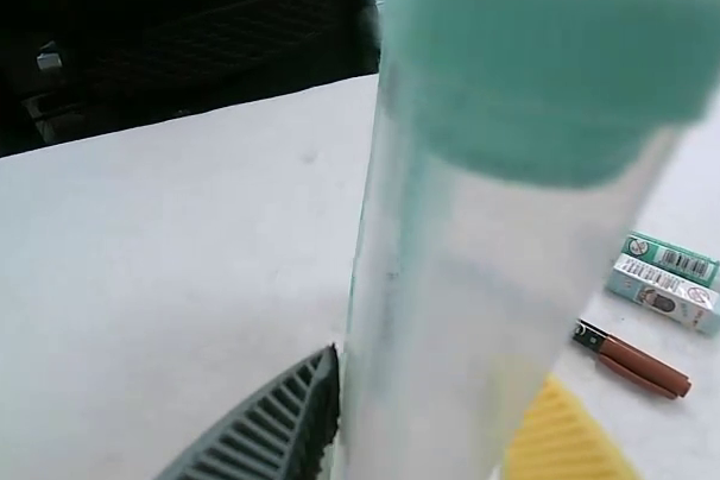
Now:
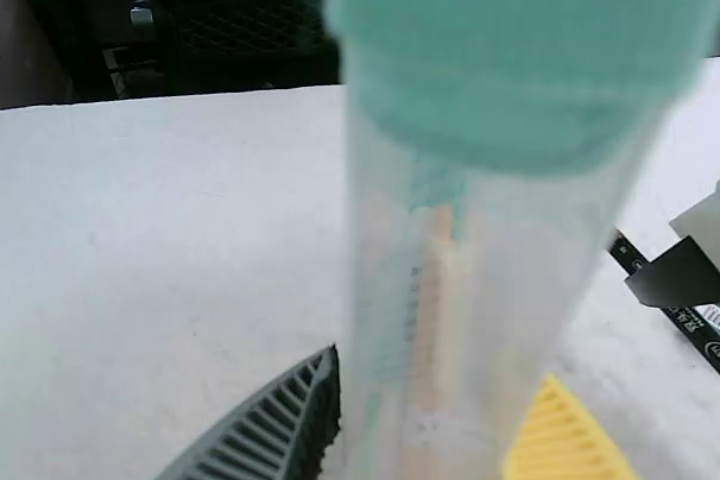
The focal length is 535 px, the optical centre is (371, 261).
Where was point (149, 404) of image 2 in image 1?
[93, 456]
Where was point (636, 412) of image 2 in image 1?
[568, 375]
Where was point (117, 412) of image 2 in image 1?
[62, 470]
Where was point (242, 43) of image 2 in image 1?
[157, 77]
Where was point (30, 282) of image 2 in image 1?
out of view
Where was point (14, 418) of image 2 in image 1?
out of view
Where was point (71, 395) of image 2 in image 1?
[14, 460]
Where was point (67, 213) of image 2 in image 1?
out of view
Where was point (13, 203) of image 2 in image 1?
out of view
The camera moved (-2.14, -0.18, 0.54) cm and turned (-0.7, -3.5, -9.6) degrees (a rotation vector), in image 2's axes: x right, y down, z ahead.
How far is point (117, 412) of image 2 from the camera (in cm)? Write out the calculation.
In image 1: (62, 470)
Lens distortion: small
With the camera's turn undone = (62, 470) rotated by (0.7, 3.5, 9.6) degrees = (77, 406)
Disparity in x = 77 − 117 = -40 px
Pixels from centre = 77 − 371 = -294 px
Depth = (focal length × move right − pixels from centre × move ahead) / disparity = (535 × (-2.14) − (-294) × 0.54) / (-40) = (-1144.9 − (-158.76)) / (-40) = -986.14 / (-40) = 24.7 cm
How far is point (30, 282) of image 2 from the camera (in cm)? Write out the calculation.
In image 1: out of view, so can't triangulate
Estimated depth ≈ 30.4 cm
